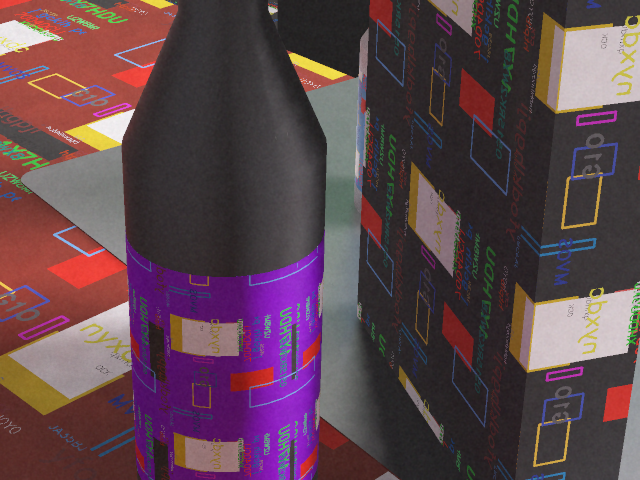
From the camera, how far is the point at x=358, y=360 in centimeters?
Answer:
75.1
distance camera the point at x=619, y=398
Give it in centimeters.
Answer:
60.9
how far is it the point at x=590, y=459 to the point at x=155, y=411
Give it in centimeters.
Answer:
18.7
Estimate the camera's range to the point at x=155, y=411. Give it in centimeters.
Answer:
57.1
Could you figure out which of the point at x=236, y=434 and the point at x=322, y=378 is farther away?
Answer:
point at x=322, y=378
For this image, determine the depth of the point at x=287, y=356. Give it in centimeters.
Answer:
55.7
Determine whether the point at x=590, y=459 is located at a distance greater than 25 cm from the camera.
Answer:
yes
